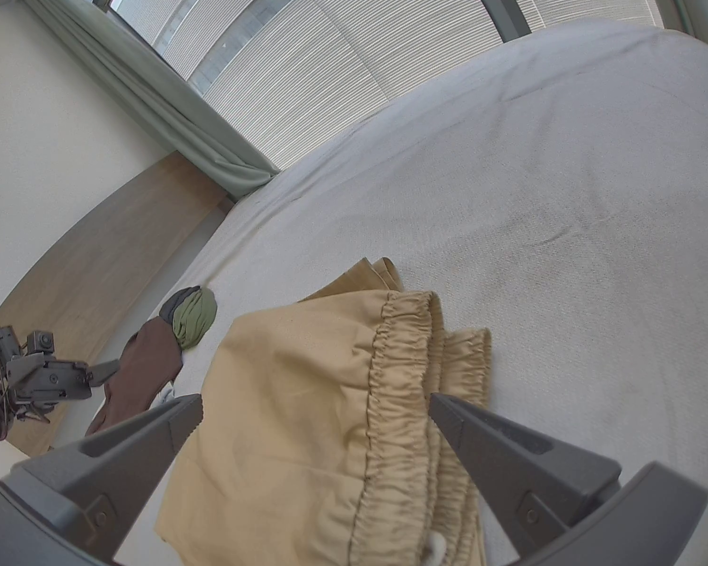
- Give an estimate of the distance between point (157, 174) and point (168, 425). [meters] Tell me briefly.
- I get 1.338 metres.
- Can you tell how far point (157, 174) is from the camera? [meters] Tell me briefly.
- Depth: 0.887 metres.
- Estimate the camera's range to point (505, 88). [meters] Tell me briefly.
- Its depth is about 0.342 metres.
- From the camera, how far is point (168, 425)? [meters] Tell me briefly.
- Point (168, 425) sits about 0.058 metres away.
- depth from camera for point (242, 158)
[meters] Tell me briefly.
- It's 1.069 metres away.
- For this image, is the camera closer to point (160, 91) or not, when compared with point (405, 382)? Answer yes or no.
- no
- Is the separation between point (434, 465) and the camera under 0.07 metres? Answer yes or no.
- no
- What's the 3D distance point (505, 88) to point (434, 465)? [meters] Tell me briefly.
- Best guess: 0.554 metres.
